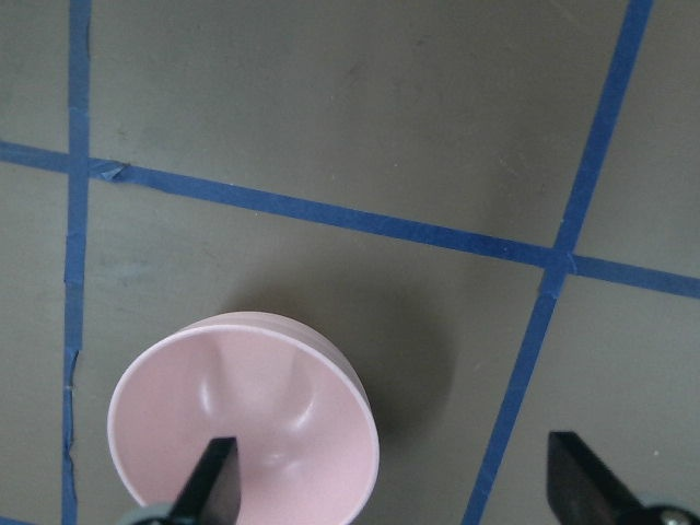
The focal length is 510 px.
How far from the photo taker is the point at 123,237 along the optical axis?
25.3 centimetres

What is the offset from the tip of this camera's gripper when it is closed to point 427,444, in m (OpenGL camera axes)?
(0.029, -0.041, -0.117)

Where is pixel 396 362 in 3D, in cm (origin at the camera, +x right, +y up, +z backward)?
(2.3, -5.1, -26.4)

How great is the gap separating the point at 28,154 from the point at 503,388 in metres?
0.263

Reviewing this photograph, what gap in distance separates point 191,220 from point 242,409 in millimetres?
105

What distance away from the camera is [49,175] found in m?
0.246

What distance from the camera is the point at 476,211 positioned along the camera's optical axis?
23.7cm

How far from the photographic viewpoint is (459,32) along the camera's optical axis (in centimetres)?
21.5

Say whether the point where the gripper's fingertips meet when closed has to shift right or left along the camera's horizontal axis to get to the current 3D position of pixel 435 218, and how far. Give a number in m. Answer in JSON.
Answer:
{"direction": "right", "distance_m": 0.027}

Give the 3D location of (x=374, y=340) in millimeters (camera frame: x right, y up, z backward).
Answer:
(12, -39, -261)

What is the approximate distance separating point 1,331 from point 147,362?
117mm

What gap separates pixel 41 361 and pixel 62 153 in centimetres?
11.7

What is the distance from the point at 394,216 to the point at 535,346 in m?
0.098

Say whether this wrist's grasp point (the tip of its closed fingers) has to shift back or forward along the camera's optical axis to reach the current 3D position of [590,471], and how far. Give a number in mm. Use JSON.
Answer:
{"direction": "back", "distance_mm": 39}

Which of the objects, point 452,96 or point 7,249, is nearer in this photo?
point 452,96

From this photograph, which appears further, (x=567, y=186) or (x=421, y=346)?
(x=421, y=346)

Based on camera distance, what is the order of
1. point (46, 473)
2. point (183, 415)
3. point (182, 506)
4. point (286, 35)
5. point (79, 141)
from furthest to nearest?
1. point (46, 473)
2. point (183, 415)
3. point (79, 141)
4. point (286, 35)
5. point (182, 506)

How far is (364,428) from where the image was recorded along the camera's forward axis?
0.223m

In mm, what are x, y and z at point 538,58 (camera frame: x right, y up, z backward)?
(80, 88, -216)

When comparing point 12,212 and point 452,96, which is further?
point 12,212

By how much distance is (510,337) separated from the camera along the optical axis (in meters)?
0.255

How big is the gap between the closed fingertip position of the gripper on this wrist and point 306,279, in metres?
0.111

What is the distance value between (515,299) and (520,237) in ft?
0.101

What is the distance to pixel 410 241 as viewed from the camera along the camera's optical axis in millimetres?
243

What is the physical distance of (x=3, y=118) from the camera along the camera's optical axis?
23.9 cm

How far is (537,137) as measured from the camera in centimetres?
22.5

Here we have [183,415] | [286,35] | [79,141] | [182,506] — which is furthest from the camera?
[183,415]
